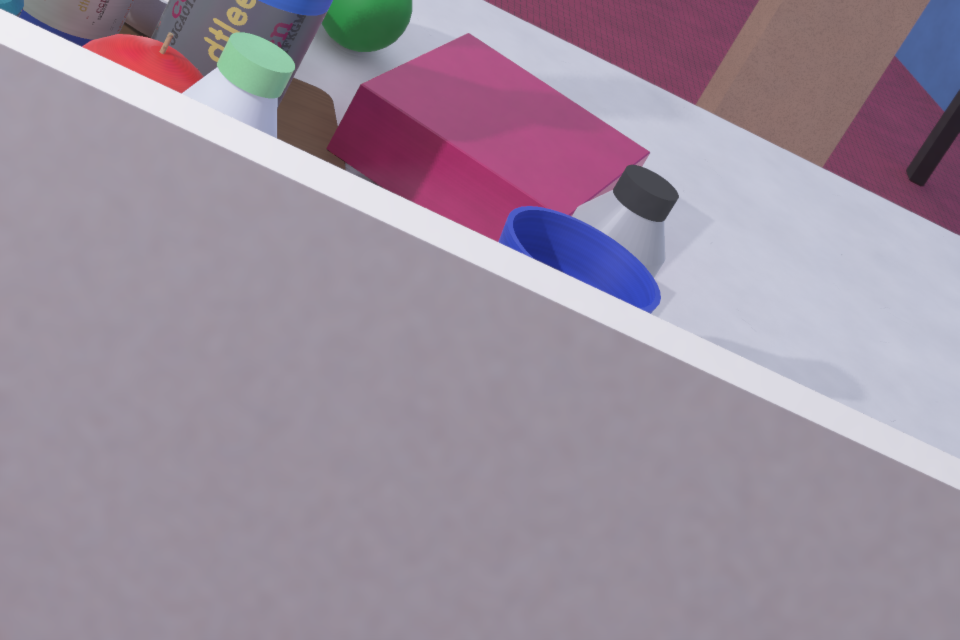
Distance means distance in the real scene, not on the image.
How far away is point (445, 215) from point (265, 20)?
0.19 m

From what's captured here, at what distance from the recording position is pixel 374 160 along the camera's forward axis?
1213 millimetres

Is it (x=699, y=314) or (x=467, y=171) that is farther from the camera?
(x=699, y=314)

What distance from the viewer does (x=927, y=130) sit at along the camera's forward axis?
4.45 metres

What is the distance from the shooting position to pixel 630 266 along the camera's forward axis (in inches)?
43.02

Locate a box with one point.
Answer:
(479, 138)

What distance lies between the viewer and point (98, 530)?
2.123ft

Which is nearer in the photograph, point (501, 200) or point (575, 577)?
point (575, 577)

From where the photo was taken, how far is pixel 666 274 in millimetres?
1314

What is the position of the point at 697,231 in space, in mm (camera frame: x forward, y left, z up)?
(1395, -134, 54)

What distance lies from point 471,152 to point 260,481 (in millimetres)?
577

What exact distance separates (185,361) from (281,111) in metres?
0.63

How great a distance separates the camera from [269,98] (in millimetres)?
953

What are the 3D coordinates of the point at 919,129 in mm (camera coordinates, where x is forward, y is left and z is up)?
(4428, -856, 371)

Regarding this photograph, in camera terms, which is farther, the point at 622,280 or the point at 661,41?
the point at 661,41

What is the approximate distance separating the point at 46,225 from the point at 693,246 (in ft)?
2.65

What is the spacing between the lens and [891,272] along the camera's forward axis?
1507 mm

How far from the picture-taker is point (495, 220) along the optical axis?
1.20 meters
